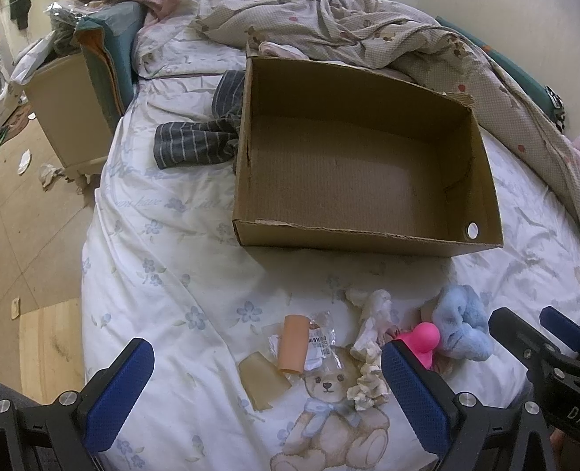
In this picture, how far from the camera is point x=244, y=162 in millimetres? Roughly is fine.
Estimated at 227 millimeters.
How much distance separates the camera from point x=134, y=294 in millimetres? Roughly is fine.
235 millimeters, roughly.
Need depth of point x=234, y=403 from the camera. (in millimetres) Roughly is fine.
It's roughly 191 millimeters from the lens.
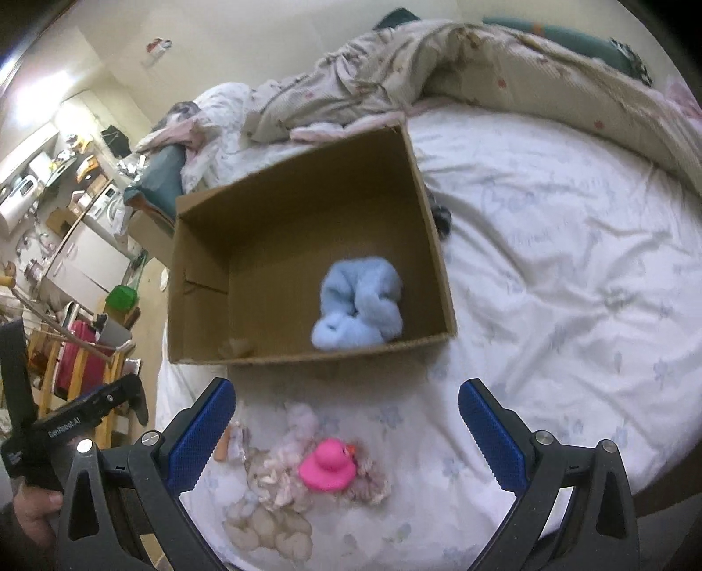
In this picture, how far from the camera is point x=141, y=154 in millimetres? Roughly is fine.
Estimated at 596 millimeters.
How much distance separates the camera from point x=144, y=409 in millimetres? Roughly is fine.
1005 millimeters, roughly.
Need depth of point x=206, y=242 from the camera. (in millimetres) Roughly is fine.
It's roughly 323 millimeters from the lens.
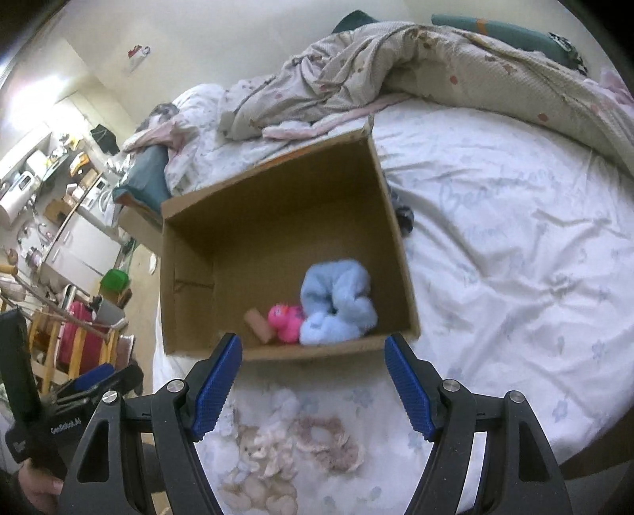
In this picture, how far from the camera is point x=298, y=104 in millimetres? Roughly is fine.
Estimated at 599 millimeters.
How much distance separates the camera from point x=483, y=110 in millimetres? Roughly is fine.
369 millimeters, roughly.
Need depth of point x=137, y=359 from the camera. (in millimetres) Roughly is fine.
It's roughly 1143 millimeters from the lens.
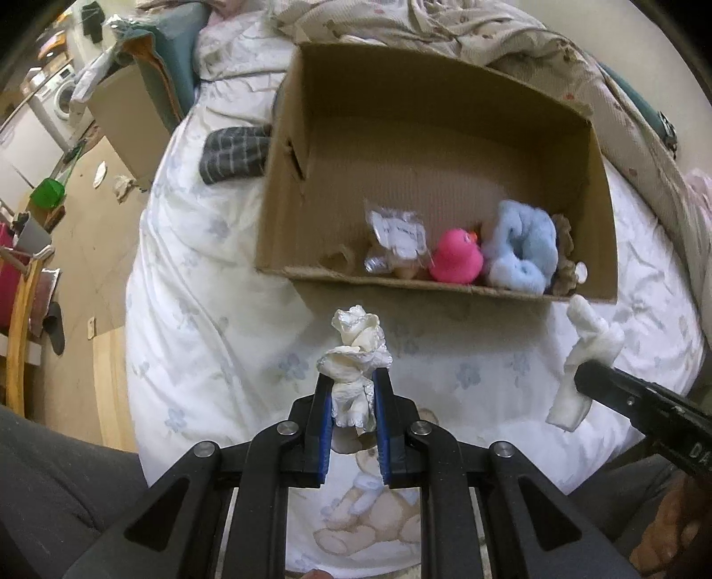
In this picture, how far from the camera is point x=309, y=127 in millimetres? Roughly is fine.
Estimated at 225 millimeters.
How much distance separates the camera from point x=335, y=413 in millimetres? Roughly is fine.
99 millimeters, roughly.
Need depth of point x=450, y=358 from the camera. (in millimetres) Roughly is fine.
It's roughly 217 millimeters from the lens.
